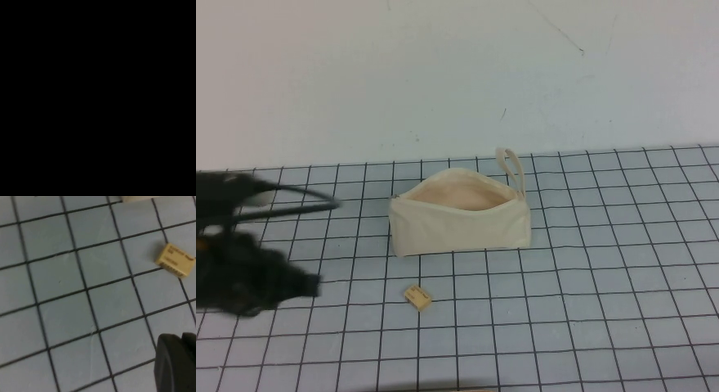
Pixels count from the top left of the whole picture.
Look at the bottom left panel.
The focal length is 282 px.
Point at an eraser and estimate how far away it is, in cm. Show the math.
Location: (175, 259)
Endpoints: (161, 252), (190, 270)
Apparent span = √((190 − 161)² + (270 − 252)²) = 34 px
Physical span ≈ 3.8 cm
Depth = focal length × physical span / apparent span = 282 × 3.8 / 34 = 31.5 cm
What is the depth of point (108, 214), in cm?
32.2
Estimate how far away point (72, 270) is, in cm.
29.8
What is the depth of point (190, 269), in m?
0.311
